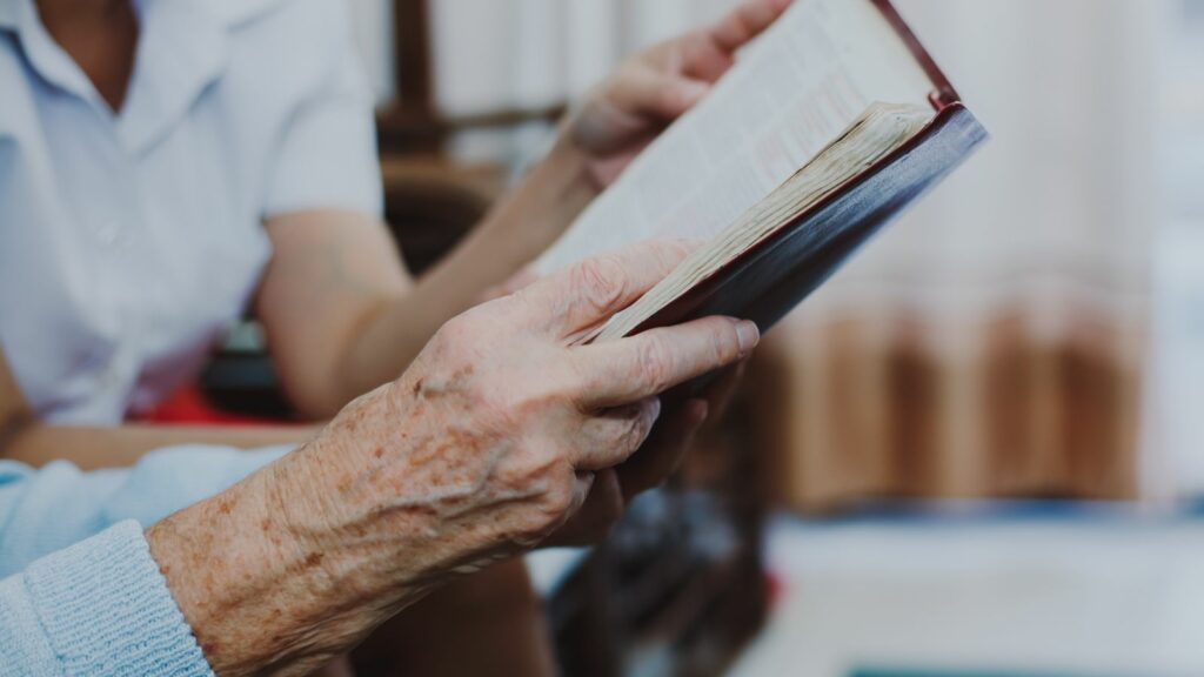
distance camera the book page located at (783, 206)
approx. 24.9 in
